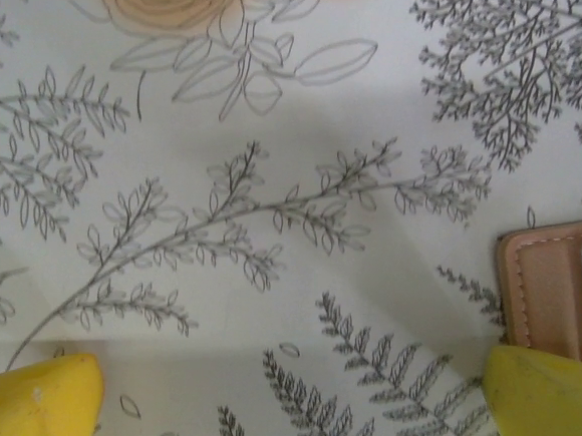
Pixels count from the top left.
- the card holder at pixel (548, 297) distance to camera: 4 inches
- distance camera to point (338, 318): 4 inches
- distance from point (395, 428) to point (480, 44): 4 inches
